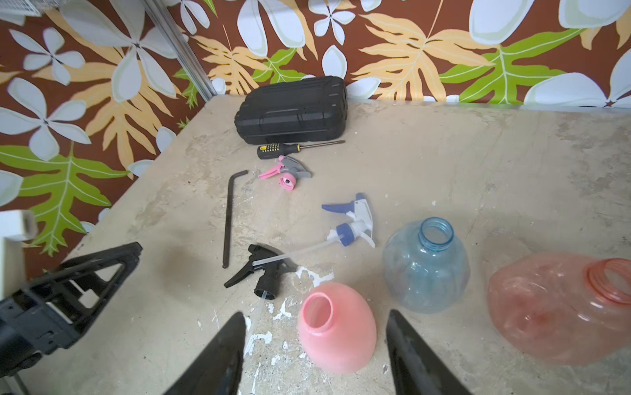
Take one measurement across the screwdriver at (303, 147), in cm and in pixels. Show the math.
Real span ≈ 19.1 cm
Edge pixels: (257, 153), (344, 142)
Span in pixels = √((344 - 257)² + (153 - 142)²) = 88 px
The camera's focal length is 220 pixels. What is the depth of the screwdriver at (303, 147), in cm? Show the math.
Depth = focal length × real span / span in pixels = 220 × 19.1 / 88 = 47.8 cm
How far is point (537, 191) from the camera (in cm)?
32.1
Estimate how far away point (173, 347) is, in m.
0.33
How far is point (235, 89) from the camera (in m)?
0.73
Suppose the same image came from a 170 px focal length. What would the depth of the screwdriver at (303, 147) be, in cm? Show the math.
Depth = focal length × real span / span in pixels = 170 × 19.1 / 88 = 36.9 cm
